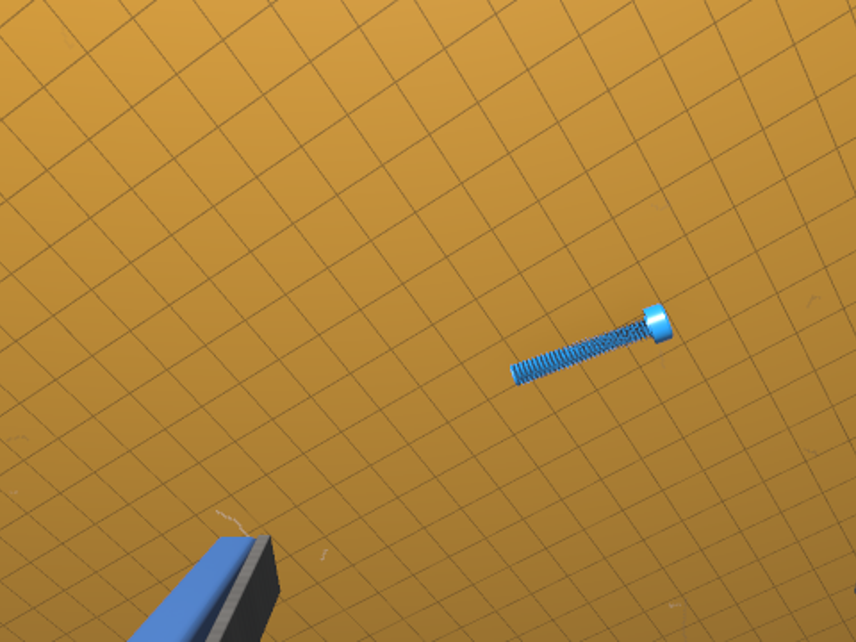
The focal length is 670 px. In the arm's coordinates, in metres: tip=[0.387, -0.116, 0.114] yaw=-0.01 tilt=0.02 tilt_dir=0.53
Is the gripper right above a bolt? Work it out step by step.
Bolt: pixel (594, 345)
Going straight down, the gripper lands at: (545, 364)
Gap right in the picture ≈ 0.011 m
Gap up in the picture ≈ 0.008 m
Picture right, in the arm's axes = (cos(yaw), sin(yaw)) = (cos(-0.01), sin(-0.01)) = (1.000, -0.010)
Picture up, in the arm's axes = (-sin(yaw), cos(yaw)) = (0.010, 1.000)
Move = gap right * picture right + gap up * picture up = 0.011 * (1.000, -0.010) + 0.008 * (0.010, 1.000) = (0.011, 0.008) m
Goal = tip + move = (0.387, -0.116) + (0.011, 0.008) = (0.398, -0.108) m
Distance to move = sqrt(0.011^2 + 0.008^2) = 0.014 m
Lined up (within 0.02 m)? 0.014 < 0.02, so yes
